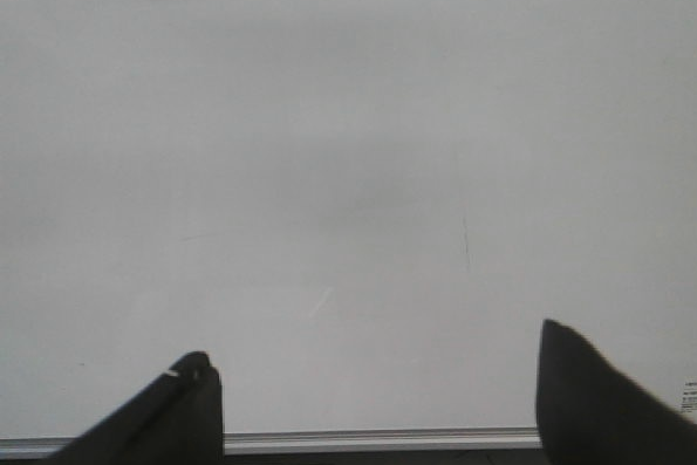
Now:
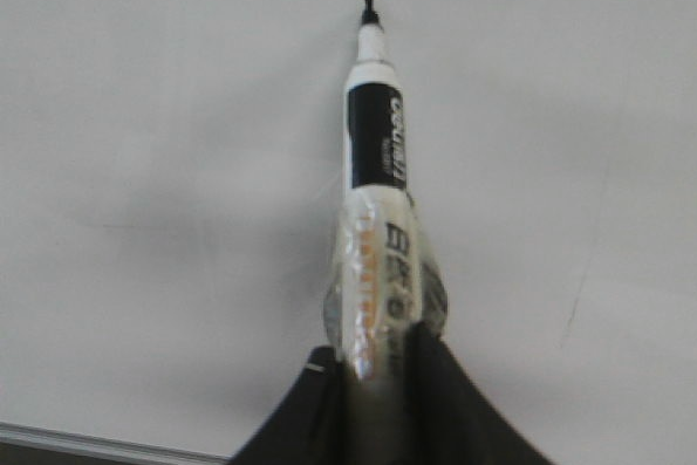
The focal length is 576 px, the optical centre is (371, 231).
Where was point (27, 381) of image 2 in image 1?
[121, 384]
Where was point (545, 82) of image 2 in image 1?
[408, 103]
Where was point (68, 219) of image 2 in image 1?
[160, 237]
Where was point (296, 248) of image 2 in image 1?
[297, 230]
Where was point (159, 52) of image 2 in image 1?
[214, 122]
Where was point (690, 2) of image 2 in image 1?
[461, 53]
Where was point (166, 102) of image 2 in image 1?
[218, 149]
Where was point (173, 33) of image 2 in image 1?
[221, 111]
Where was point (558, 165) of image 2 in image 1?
[428, 147]
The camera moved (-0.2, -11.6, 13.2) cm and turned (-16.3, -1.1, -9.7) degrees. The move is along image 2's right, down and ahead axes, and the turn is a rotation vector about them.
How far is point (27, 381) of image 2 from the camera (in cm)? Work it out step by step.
Match in image 1: (121, 384)
Lens distortion: small
Corrected for the turn = (121, 384) rotated by (16.3, 1.1, 9.7) degrees = (132, 175)
Parallax in y = 175 − 381 = -206 px
Pixels from centre = 175 − 231 = -56 px
Depth = (focal length × move down − pixels from centre × move ahead) / parallax = (576 × (-11.6) − (-56) × 13.2) / (-206) = (-6681.6 − (-739.2)) / (-206) = -5942.4 / (-206) = 28.8 cm
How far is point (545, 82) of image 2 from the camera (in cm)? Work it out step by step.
Match in image 1: (408, 103)
Lens distortion: small
Corrected for the turn = (408, 103) rotated by (16.3, 1.1, 9.7) degrees = (462, -75)
Parallax in y = -75 − 82 = -157 px
Pixels from centre = -75 − 231 = -306 px
Depth = (focal length × move down − pixels from centre × move ahead) / parallax = (576 × (-11.6) − (-306) × 13.2) / (-157) = (-6681.6 − (-4039.2)) / (-157) = -2642.4 / (-157) = 16.8 cm
